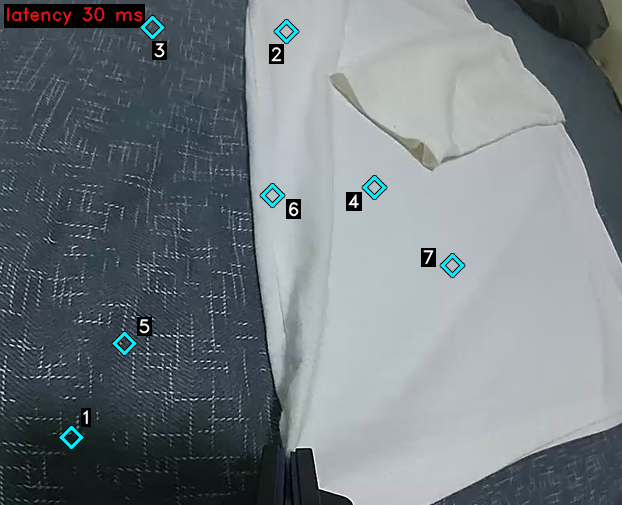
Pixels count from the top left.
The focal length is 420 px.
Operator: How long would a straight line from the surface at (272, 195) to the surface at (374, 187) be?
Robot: Approx. 6.3 cm.
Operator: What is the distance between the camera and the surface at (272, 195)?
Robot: Approx. 18.4 cm.
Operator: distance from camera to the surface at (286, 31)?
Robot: Approx. 25.0 cm.
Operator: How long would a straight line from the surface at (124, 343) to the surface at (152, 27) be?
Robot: Approx. 18.8 cm.
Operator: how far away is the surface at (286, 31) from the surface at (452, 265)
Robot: Approx. 18.3 cm.
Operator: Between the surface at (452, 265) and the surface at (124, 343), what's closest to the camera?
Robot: The surface at (124, 343).
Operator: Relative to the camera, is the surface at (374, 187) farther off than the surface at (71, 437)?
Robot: Yes.
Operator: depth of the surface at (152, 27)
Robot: Approx. 20.7 cm.
